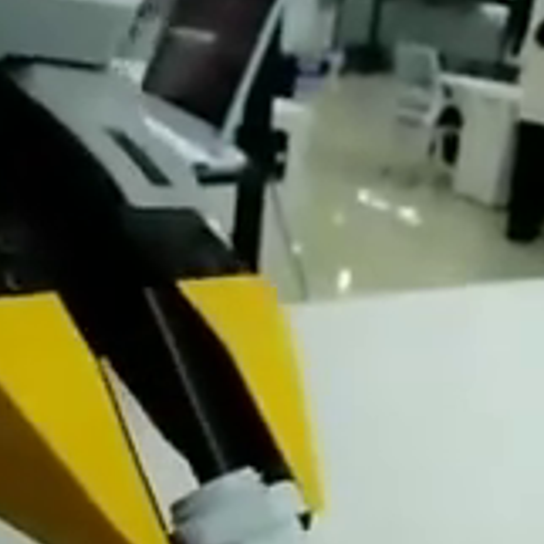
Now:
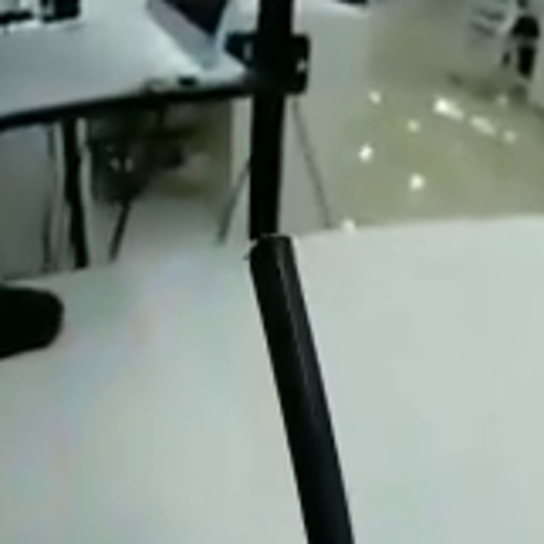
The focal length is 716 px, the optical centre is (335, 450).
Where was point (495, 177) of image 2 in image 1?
[422, 263]
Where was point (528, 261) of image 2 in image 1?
[484, 322]
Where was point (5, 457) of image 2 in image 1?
hidden
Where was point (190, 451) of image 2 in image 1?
hidden
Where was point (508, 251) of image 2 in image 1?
[466, 314]
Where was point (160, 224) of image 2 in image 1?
hidden
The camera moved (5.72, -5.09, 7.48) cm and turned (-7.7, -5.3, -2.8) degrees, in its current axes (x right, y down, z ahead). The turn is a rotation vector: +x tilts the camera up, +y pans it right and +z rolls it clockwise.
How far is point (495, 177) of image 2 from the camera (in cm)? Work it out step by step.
Same point in image 1: (422, 263)
Lens distortion: too large to triangulate
Depth by eye ≈ 299.9 cm
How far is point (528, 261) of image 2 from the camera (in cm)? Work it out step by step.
Same point in image 1: (484, 322)
Lens distortion: too large to triangulate
Depth by eye ≈ 62.7 cm
